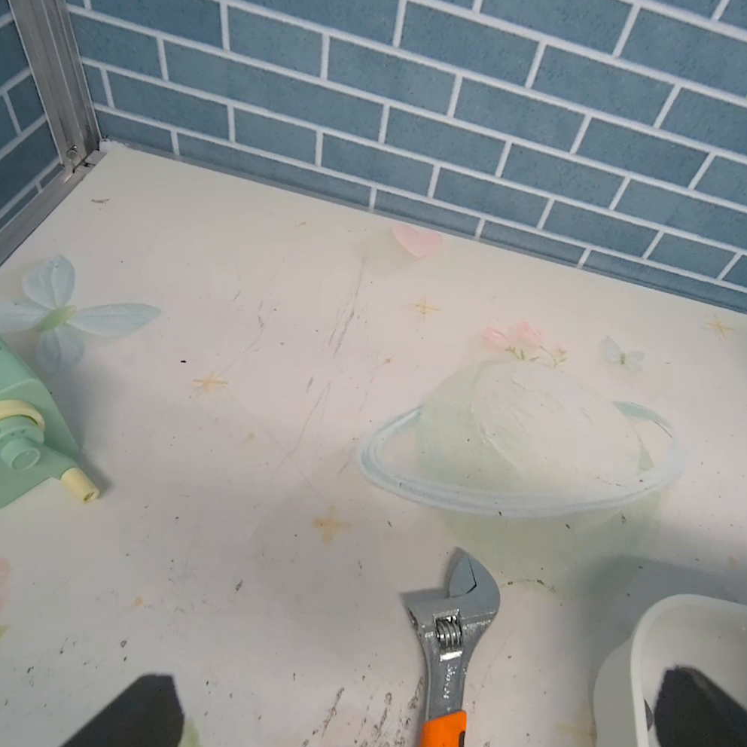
### Before grasping the wrench near (455, 614), does the gripper need to go left?
1: No 2: Yes
1

### What is the forward (approach-axis) distance from the jaw tips to the wrench near (455, 614)?
1: 5.8 in 2: 8.4 in
1

